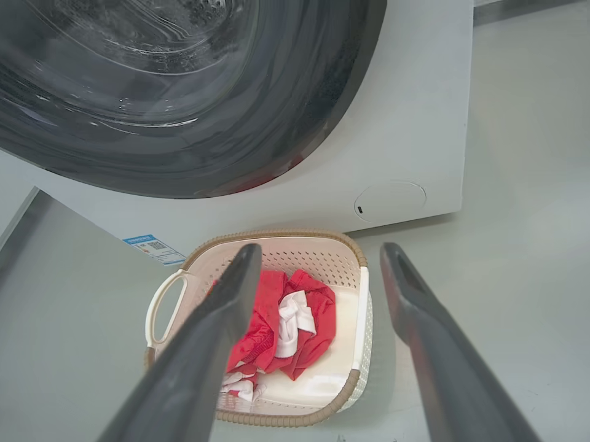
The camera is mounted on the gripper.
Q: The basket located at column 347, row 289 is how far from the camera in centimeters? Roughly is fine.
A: 48 centimeters
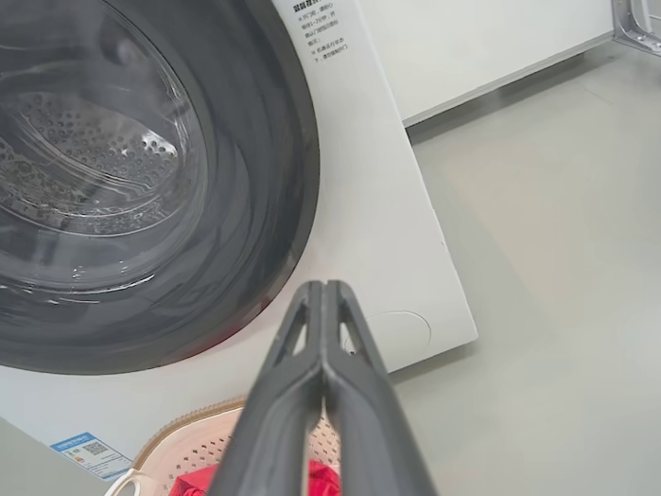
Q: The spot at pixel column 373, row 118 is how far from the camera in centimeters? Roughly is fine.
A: 44 centimeters
